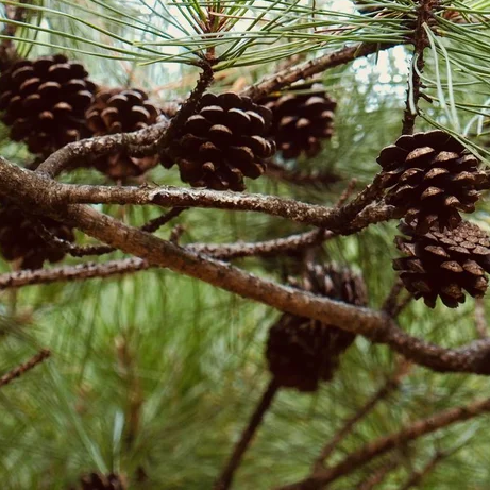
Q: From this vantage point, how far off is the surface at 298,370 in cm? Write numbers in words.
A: eighty-nine centimetres
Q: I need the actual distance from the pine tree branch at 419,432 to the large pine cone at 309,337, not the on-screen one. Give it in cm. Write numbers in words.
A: eleven centimetres
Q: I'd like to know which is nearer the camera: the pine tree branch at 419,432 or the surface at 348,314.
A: the surface at 348,314
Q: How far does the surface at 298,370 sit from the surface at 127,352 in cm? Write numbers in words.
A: twenty-three centimetres
